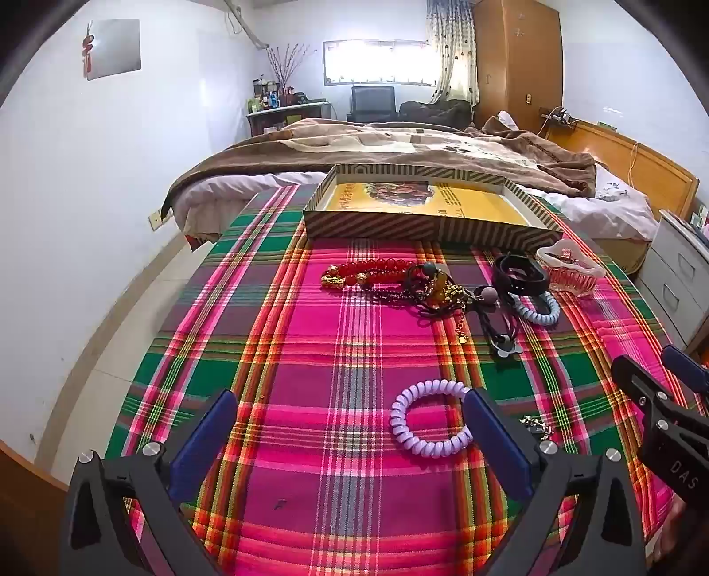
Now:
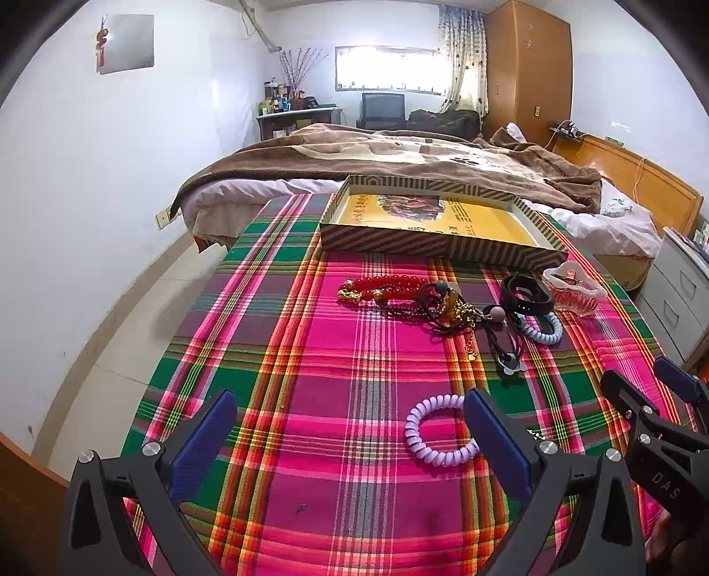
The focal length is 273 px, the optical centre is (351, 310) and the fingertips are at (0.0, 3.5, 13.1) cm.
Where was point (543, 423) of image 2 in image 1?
[543, 409]
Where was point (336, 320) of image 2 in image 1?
[319, 306]
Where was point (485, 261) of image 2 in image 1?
[476, 242]
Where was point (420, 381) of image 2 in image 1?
[407, 366]
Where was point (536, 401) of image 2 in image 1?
[534, 385]
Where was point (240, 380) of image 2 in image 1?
[221, 371]
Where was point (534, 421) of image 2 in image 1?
[533, 407]
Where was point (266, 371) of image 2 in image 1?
[246, 361]
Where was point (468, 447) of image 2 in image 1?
[459, 436]
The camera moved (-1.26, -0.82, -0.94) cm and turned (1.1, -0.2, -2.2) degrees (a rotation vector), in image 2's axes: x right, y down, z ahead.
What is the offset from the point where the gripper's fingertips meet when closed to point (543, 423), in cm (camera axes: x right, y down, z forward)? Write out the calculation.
In image 1: (543, 409)
Lens distortion: too large to triangulate
Depth ≈ 15.0 cm
Right of the camera ≈ 14.0 cm
Down from the camera ≈ 8.3 cm
From the fingertips = (right, down, depth) - fingertips = (14.0, 8.3, 15.0) - (0.0, 3.5, 13.1) = (14.0, 4.8, 1.9) cm
If I closed now, would that point be between the fingertips? no
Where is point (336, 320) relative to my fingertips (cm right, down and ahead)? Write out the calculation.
In image 1: (319, 306)
Lens distortion: small
With the camera's turn undone = (319, 306) rotated by (-1.1, 0.2, 2.2) degrees = (320, 310)
Disparity in x = 320 - 336 = -16 px
Pixels from centre = 320 - 351 = -31 px
Depth = (focal length * move right - pixels from centre * move ahead) / disparity = (273 * (-1.26) - (-31) * (-0.94)) / (-16) = (-343.98 - 29.14) / (-16) = -373.12 / (-16) = 23.3 cm
Right of the camera = (x - centre x) * depth / focal length = (336 - 351) * 23.3 / 273 = -1.3 cm
Down from the camera = (y - centre y) * depth / focal length = (320 - 310) * 23.3 / 273 = 0.9 cm
From the fingertips = (right, down, depth) - fingertips = (-1.3, 0.9, 23.3) - (0.0, 3.5, 13.1) = (-1.3, -2.6, 10.2) cm
If I closed now, would that point be between the fingertips? no
